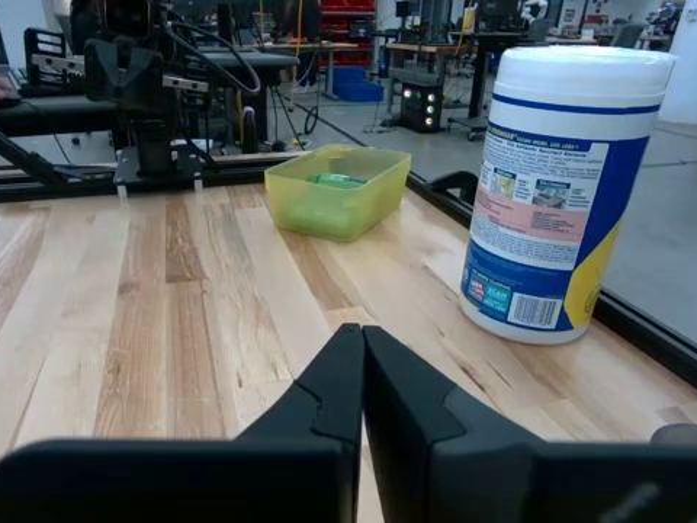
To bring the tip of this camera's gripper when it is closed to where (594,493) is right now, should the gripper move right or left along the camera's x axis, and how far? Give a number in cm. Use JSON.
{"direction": "right", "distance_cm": 1.6}

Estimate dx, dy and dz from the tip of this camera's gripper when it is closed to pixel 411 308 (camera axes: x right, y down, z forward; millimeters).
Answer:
(53, 23, 319)

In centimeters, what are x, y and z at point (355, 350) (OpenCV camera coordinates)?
(0.1, 1.7, 8.9)

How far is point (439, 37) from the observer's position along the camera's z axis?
459.1cm

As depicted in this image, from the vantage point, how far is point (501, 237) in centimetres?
36.4

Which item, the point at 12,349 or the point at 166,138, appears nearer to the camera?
the point at 12,349

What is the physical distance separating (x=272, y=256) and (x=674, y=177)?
4.704 m

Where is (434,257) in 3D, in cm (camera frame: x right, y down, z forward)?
(9.3, -0.4, 52.4)

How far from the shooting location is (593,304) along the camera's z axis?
1.265 feet

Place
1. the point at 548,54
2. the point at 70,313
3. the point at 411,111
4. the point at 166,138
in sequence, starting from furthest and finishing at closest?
1. the point at 411,111
2. the point at 166,138
3. the point at 70,313
4. the point at 548,54

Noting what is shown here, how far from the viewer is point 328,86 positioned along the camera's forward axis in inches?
193.05

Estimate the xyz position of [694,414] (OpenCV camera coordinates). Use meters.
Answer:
(0.229, 0.102, 0.328)

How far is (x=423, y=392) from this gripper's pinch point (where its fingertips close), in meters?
0.038

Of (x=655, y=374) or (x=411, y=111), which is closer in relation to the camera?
(x=655, y=374)

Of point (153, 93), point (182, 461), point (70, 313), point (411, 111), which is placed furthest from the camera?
point (411, 111)

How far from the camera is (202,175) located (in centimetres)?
70.3

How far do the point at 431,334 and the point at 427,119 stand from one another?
4.542 m

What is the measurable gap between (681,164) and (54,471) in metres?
5.570

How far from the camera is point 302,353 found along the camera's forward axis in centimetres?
36.4

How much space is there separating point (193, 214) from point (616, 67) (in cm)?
48.6

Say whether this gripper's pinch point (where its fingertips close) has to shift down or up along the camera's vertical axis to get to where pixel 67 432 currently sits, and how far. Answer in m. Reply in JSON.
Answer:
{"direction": "down", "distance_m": 0.087}

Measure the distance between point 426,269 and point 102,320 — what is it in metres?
0.314

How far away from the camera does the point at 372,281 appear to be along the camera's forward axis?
18.61 inches

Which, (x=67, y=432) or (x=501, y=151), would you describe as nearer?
(x=67, y=432)

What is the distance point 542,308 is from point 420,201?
345mm

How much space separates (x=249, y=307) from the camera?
0.419 metres

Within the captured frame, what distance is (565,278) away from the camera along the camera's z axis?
1.183ft
